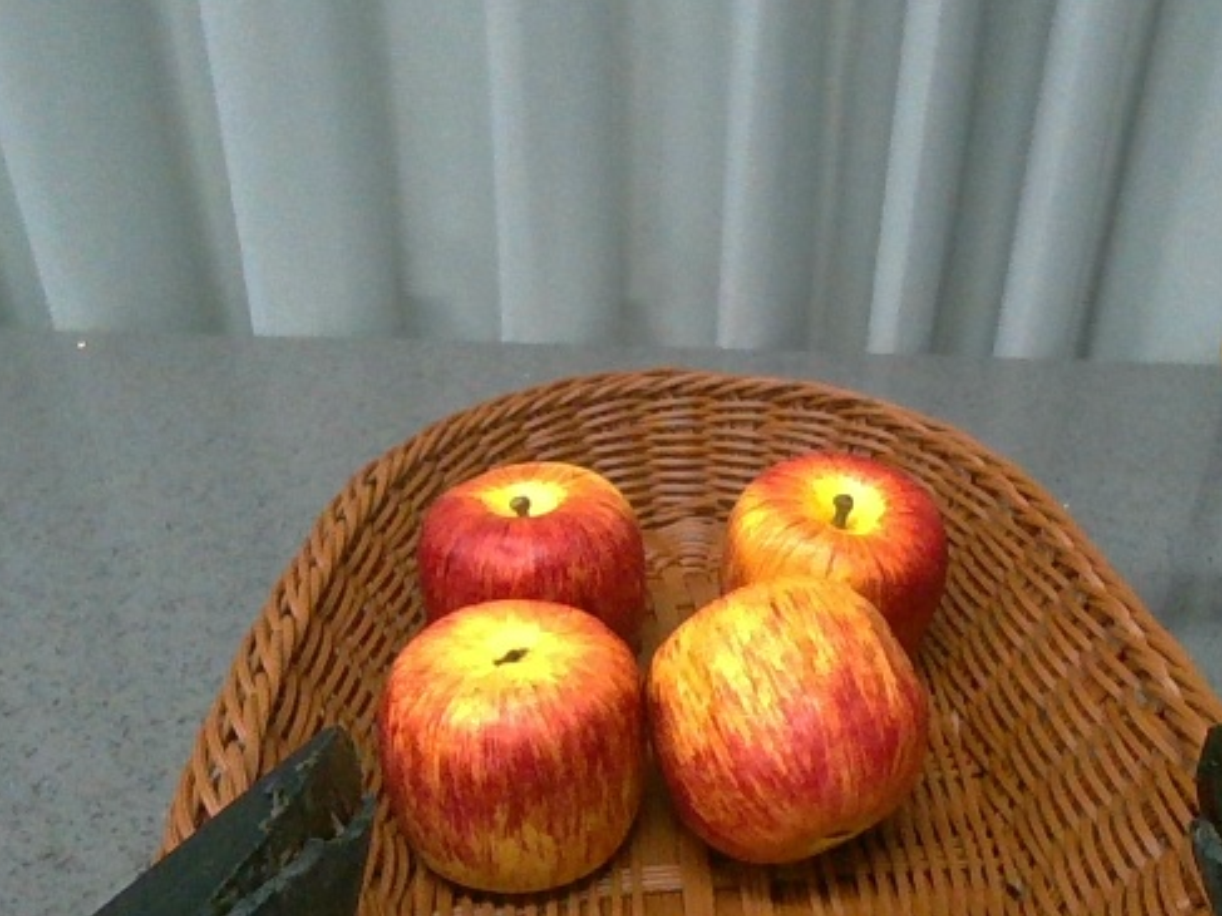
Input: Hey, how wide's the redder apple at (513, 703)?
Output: about 0.062 m
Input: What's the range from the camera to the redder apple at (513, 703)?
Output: about 0.229 m
